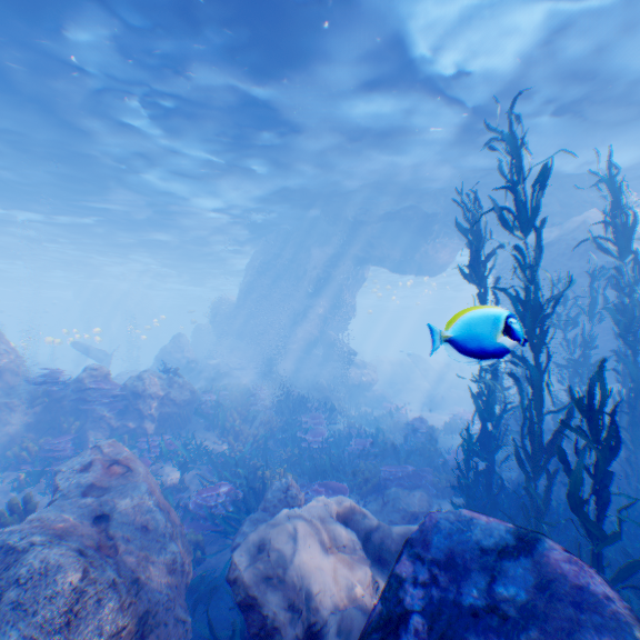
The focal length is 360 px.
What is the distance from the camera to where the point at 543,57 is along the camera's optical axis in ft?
34.0

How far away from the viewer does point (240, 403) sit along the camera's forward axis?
555 inches

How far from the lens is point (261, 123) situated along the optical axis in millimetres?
13671

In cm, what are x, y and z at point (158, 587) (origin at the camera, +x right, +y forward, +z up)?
(-219, 474, -362)

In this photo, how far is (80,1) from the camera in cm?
896

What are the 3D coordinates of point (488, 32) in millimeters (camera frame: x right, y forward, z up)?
(4479, 9612, 7634)

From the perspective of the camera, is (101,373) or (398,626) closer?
(398,626)

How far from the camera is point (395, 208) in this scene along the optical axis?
19104 mm

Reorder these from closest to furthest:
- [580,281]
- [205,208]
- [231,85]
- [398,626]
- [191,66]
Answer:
[398,626] < [191,66] < [231,85] < [580,281] < [205,208]

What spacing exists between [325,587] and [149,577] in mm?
2551

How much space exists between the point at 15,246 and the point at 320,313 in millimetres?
28611

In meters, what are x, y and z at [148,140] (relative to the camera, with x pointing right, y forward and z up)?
(-7.13, 14.92, 7.44)

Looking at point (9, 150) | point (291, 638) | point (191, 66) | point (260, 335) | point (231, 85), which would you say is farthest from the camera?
point (260, 335)

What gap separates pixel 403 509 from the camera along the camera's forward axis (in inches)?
356

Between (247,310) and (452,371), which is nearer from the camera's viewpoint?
(247,310)

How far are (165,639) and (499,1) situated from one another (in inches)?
546

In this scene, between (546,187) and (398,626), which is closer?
(398,626)

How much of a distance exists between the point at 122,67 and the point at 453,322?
1356 centimetres

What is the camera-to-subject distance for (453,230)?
63.8 ft

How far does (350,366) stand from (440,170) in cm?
1302

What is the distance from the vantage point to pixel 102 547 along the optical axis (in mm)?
4935

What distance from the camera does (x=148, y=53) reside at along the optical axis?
10.5m

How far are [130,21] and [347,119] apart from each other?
7.11 meters
